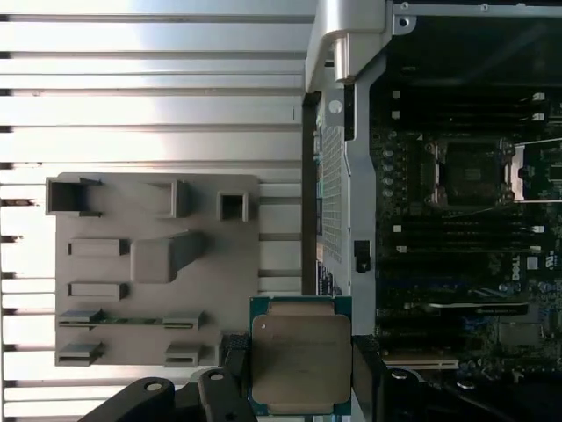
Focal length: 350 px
Tell me whether the surface at column 401, row 56 is closer to the camera than the surface at column 514, row 258. Answer in JSON. -> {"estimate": true}
distance from camera to the surface at column 239, row 345 (meters)? Answer in JSON. -> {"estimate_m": 0.137}
Tell me the distance from the viewpoint to the surface at column 427, row 48. Use meters. Answer in JSON. -> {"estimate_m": 0.273}
How far back from the lens is the surface at column 228, row 106 (meters)? Answer in JSON. -> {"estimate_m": 0.378}
Let me know the depth of the surface at column 34, row 393. Use meters. Answer in JSON. -> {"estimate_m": 0.379}
How far does the surface at column 222, row 113 lie from the point of view of this shot (meters)? Answer in JSON. -> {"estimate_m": 0.378}
Next, the distance between the surface at column 34, row 393 and the surface at column 427, row 48. Use meters. Answer in JSON. -> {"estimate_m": 0.519}
how far is it the surface at column 401, row 56 to the surface at column 228, row 106
Use meters. Answer in JSON. -> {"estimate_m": 0.182}
